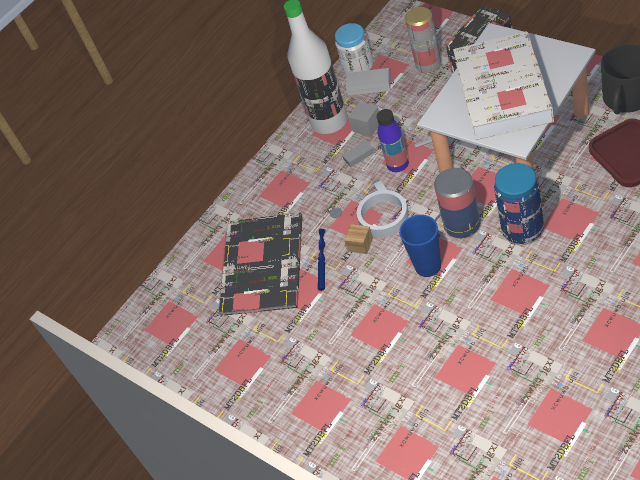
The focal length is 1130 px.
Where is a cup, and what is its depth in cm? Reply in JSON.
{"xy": [422, 244], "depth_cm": 187.6}
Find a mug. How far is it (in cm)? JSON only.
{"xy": [621, 68], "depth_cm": 211.6}
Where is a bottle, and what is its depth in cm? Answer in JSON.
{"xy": [314, 74], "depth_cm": 210.3}
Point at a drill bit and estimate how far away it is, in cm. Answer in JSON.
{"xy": [321, 261], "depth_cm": 202.2}
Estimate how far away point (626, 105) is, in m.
2.07
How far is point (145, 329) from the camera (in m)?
2.04
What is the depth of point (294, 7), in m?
2.01
